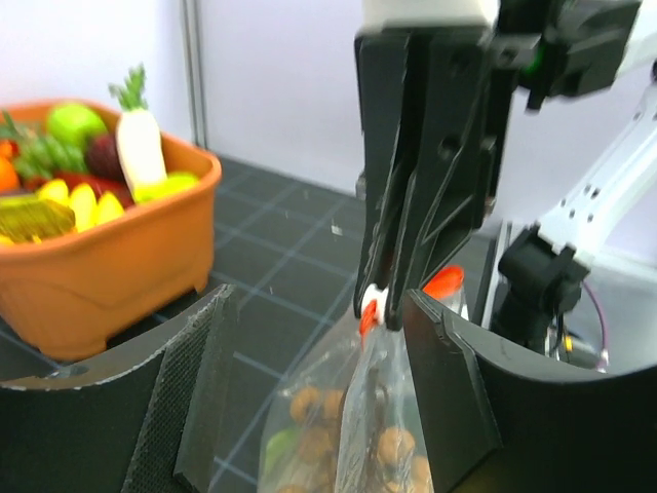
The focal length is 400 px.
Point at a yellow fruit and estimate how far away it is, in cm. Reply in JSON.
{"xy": [106, 200], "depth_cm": 48.3}
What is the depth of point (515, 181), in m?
0.746
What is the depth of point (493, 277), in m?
0.629
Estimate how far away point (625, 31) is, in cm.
24.4
